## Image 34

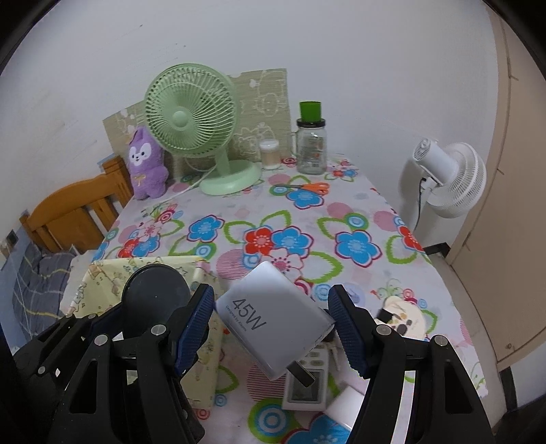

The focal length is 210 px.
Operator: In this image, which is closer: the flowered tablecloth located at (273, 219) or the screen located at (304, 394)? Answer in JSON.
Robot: {"value": "screen"}
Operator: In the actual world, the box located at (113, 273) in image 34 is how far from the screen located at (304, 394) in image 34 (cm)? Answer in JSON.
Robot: {"value_cm": 29.3}
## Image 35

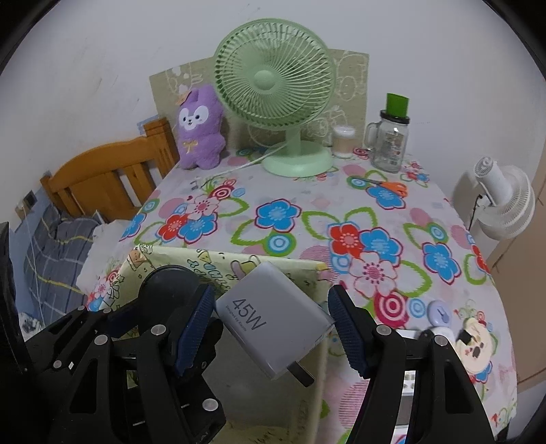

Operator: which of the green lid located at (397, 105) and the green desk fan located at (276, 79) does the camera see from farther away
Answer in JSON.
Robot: {"value": "green lid"}
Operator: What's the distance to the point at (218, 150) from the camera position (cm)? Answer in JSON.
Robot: {"value_cm": 48.4}
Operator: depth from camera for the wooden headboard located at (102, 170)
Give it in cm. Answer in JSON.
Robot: {"value_cm": 58.2}
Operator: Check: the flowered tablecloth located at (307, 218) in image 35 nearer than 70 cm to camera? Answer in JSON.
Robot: {"value": true}
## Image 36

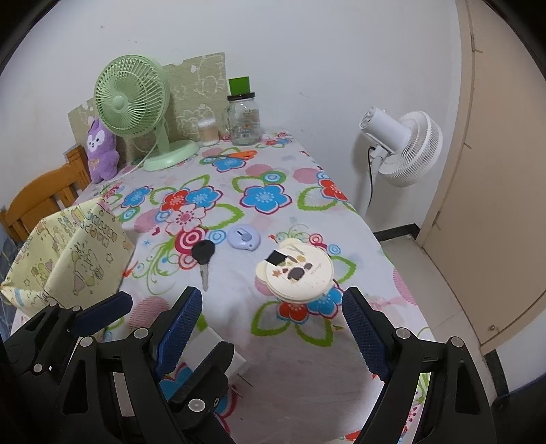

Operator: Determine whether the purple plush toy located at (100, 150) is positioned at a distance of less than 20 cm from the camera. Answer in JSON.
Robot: {"value": false}
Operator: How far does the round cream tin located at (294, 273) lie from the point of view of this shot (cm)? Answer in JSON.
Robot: {"value_cm": 21.3}
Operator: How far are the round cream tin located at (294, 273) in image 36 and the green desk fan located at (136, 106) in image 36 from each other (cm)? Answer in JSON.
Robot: {"value_cm": 45.7}
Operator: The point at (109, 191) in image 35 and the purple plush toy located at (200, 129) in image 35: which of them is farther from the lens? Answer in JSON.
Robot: {"value": "point at (109, 191) in image 35"}
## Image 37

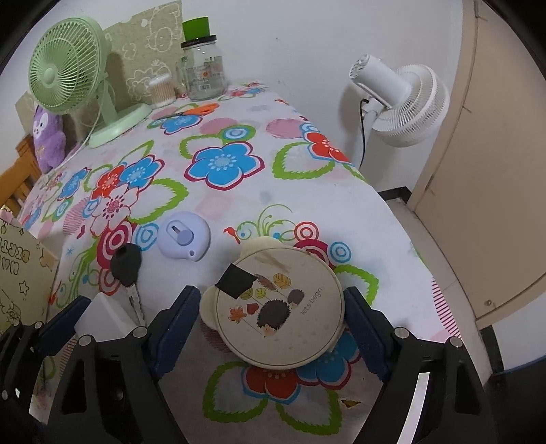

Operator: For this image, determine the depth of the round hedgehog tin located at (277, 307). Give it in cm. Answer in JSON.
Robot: {"value_cm": 10.9}
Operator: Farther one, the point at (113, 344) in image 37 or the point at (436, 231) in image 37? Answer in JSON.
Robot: {"value": "point at (436, 231) in image 37"}
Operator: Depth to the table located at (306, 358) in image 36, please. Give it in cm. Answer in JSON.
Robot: {"value_cm": 15.6}
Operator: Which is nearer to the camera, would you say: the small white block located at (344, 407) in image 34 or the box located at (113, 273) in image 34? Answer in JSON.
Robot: {"value": "small white block"}
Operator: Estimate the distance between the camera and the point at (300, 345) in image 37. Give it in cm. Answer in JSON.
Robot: {"value_cm": 9.6}
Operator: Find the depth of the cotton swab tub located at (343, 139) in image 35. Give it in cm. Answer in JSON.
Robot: {"value_cm": 45.7}
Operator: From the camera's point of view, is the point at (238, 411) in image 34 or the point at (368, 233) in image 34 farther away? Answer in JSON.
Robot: {"value": "point at (368, 233) in image 34"}
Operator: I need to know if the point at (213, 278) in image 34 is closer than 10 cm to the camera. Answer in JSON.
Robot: {"value": false}
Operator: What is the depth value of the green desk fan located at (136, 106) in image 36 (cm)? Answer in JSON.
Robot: {"value_cm": 32.1}
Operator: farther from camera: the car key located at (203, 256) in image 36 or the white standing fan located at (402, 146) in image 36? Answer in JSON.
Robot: {"value": "white standing fan"}
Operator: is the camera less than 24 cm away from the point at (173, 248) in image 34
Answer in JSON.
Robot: {"value": false}
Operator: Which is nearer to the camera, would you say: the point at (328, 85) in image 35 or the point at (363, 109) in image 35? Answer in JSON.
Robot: {"value": "point at (328, 85) in image 35"}
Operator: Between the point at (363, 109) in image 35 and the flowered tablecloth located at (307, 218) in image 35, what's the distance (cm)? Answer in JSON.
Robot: {"value_cm": 37.9}
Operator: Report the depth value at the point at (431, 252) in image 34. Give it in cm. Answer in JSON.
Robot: {"value_cm": 108.9}
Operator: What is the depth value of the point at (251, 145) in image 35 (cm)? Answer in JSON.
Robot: {"value_cm": 56.8}
